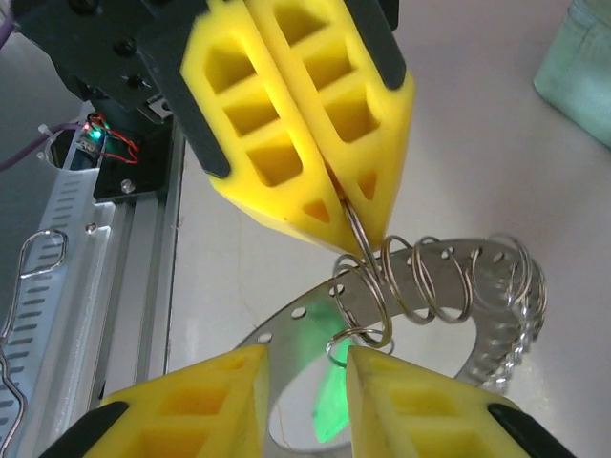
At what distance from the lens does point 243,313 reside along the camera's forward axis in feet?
0.921

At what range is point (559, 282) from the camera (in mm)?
278

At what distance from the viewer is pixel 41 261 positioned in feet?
1.047

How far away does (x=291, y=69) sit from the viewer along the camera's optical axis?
80 mm

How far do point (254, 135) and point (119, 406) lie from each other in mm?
58

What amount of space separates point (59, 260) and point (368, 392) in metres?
0.330

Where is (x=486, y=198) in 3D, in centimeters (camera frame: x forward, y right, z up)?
(32.9, 16.1, 2.6)

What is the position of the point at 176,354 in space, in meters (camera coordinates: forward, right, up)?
(0.266, -0.091, -0.090)

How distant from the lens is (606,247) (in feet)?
0.960

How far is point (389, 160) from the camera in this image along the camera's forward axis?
3.23 inches

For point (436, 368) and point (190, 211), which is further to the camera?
point (190, 211)

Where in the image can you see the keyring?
(477, 286)

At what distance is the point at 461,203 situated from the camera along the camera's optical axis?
0.328m

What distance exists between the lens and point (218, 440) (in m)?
0.055

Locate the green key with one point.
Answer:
(329,405)

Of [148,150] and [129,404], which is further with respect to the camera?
[148,150]

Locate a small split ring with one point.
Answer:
[358,336]

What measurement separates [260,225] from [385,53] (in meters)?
0.257

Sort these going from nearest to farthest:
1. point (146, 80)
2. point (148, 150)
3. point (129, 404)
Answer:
1. point (129, 404)
2. point (146, 80)
3. point (148, 150)

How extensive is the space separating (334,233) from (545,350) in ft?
0.792
